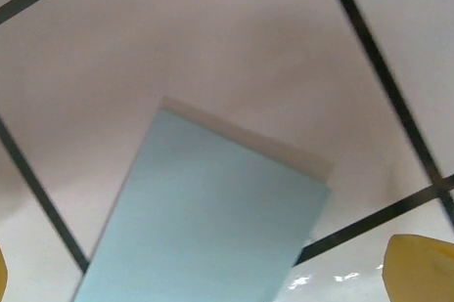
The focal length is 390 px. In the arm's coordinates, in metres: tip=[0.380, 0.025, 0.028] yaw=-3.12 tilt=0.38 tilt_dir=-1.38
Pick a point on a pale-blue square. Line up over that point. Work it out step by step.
Pale-blue square: pixel (199, 250)
Going straight down, the gripper lands at: (195, 232)
Error right in the picture ~ 0.001 m
Error up in the picture ~ -0.006 m
Picture right, in the arm's axes = (cos(yaw), sin(yaw)) = (cos(-3.12), sin(-3.12)) = (-1.000, -0.022)
Picture up, in the arm's axes = (-sin(yaw), cos(yaw)) = (0.022, -1.000)
Move = error right * picture right + error up * picture up = 0.001 * (-1.000, -0.022) + (-0.006) * (0.022, -1.000) = (-0.001, 0.006) m
New position = tip + move = (0.380, 0.025) + (-0.001, 0.006) = (0.379, 0.031) m
Distance to move = sqrt((-0.001)**2 + 0.006**2) = 0.006 m
Already lined up (within 0.02 m)? 0.006 < 0.02, so yes
